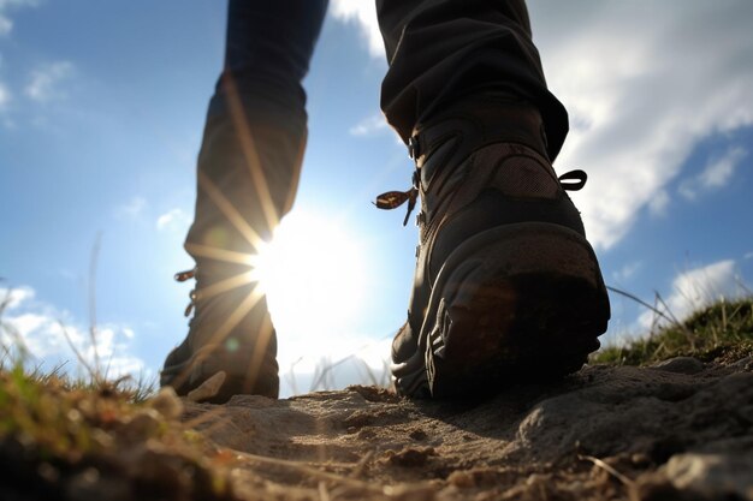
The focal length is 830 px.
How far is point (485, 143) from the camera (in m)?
0.494
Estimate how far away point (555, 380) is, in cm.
48.0
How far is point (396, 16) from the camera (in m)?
0.607
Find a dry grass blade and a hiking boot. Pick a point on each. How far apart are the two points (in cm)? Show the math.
Dry grass blade: pixel (608, 469), depth: about 32.4 cm
Hiking boot: pixel (494, 258), depth: about 43.7 cm
Gap in the image plane: about 8.5 cm
Depth gap = 43.7 - 32.4 = 11.3 cm
Distance = sqrt(gap in the image plane^2 + depth gap^2) = sqrt(8.5^2 + 11.3^2) = 14.1 cm
